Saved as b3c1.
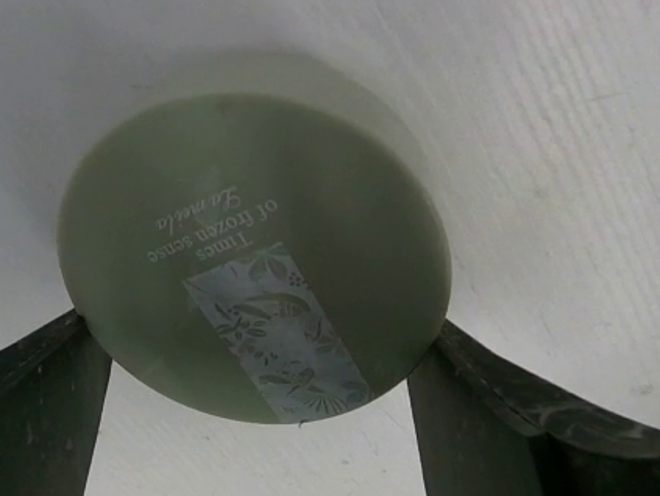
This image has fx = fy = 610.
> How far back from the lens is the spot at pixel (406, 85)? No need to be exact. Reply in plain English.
125 mm or so.
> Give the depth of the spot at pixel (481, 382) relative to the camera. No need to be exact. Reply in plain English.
It's roughly 96 mm from the lens.
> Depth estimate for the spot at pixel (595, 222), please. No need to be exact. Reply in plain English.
Depth: 141 mm.
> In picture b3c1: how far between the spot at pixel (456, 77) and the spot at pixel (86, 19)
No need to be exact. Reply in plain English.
I'd say 75 mm.
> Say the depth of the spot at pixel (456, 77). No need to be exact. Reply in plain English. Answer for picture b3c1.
124 mm, roughly.
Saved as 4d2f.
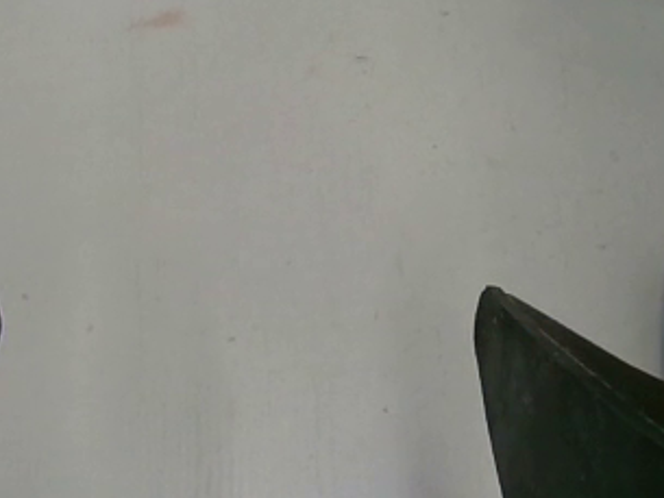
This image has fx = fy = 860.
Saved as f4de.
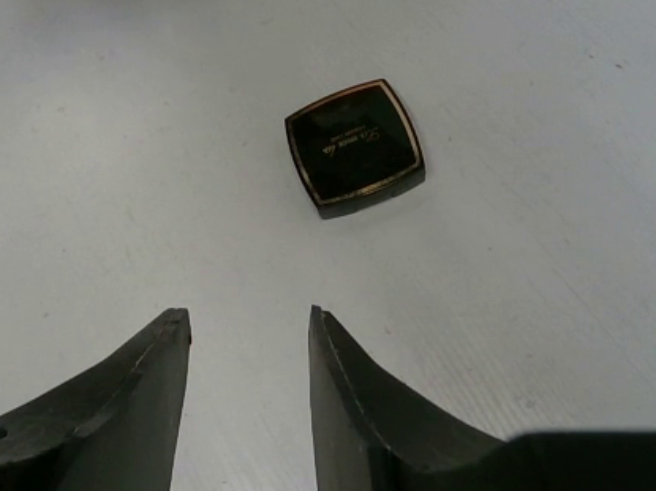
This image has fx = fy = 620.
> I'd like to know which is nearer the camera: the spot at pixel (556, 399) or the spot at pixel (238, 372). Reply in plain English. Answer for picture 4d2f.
The spot at pixel (556, 399) is nearer.
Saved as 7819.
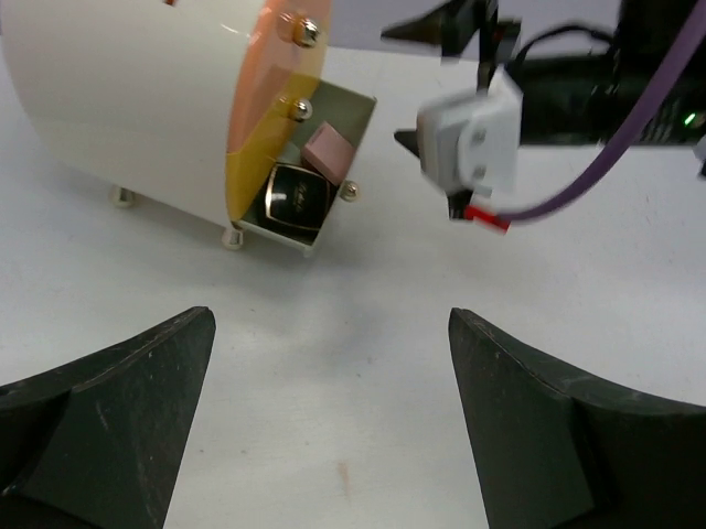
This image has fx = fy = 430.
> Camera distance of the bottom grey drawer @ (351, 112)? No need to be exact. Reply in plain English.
Around 480 mm.
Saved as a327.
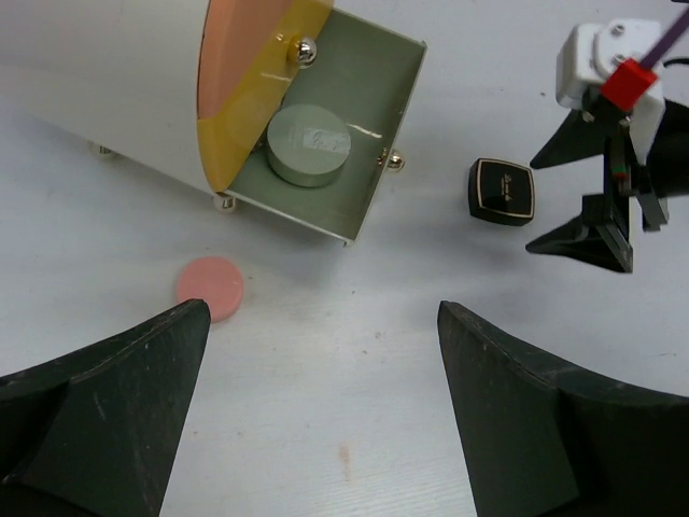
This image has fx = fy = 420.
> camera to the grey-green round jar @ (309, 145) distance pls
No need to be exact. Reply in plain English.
That's 371 mm.
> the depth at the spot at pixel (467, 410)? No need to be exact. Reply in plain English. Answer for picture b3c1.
It's 100 mm away.
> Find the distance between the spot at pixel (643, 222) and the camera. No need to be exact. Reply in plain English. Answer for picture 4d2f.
Its depth is about 357 mm.
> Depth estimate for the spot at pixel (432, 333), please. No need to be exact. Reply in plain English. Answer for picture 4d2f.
Depth: 355 mm.
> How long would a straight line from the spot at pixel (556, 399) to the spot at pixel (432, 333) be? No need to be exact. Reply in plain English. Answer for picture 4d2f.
That's roughly 240 mm.
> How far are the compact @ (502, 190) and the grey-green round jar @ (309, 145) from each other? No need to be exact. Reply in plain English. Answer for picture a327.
About 210 mm apart.
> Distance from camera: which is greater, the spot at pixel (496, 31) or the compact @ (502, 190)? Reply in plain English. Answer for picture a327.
The spot at pixel (496, 31), I'd say.
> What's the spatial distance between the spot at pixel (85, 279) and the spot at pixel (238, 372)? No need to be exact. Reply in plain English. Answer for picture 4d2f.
I get 87 mm.
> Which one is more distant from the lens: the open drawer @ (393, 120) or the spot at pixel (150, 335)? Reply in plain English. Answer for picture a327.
The open drawer @ (393, 120) is the farther one.
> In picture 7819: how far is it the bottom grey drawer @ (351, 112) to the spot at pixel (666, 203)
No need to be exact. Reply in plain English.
About 515 mm apart.
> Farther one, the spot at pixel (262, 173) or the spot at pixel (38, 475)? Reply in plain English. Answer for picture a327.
The spot at pixel (262, 173).
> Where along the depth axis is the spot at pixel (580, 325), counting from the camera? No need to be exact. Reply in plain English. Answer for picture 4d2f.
Maybe 347 mm.
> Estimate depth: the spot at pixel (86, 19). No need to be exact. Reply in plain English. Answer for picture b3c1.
Close to 120 mm.
